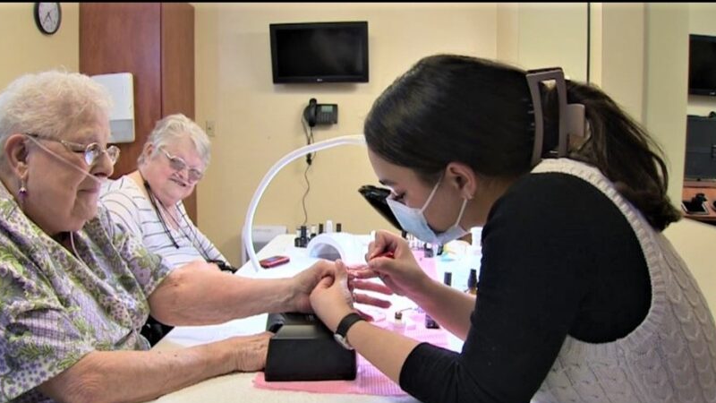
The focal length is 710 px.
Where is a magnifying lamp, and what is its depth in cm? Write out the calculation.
Location: (271, 176)
Endpoints: (242, 238), (353, 134)
Size in the image = √((353 - 242)² + (238 - 134)²) = 152 px
Physical size ≈ 40.8 cm
Distance = focal length · physical size / size in the image = 710 · 40.8 / 152 = 190.6 cm
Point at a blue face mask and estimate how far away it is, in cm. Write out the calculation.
Location: (421, 223)
Endpoints: (386, 203), (467, 233)
Size in the image = √((467 - 386)² + (233 - 203)²) = 86 px
Physical size ≈ 16.3 cm
Distance = focal length · physical size / size in the image = 710 · 16.3 / 86 = 134.6 cm
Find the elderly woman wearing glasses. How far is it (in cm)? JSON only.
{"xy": [59, 281], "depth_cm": 128.8}
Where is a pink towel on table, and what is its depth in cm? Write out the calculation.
Location: (368, 369)
Endpoints: (258, 388), (452, 334)
Size in the image = √((452 - 258)² + (388 - 334)²) = 201 px
Physical size ≈ 35.8 cm
Distance = focal length · physical size / size in the image = 710 · 35.8 / 201 = 126.5 cm
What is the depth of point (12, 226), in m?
1.25
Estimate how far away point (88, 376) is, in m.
1.18
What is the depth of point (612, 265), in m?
1.02
